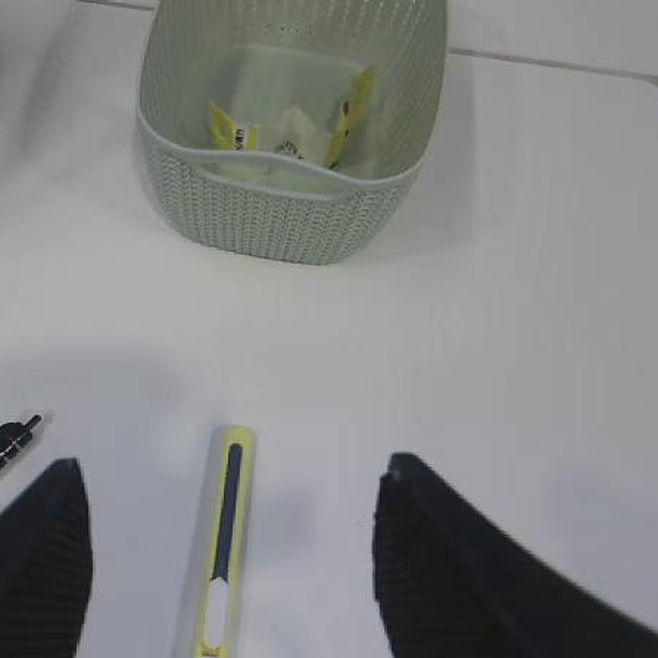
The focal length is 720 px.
- Which one, up or down in the camera frame, makes the tool point straight at the yellow utility knife?
- Down.
- Would lining up on the basket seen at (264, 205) mean heading right? True or false?
- True.
- if the hand moves 6 cm straight ahead, does it still fall short of the yellow utility knife
True or false?
- True.
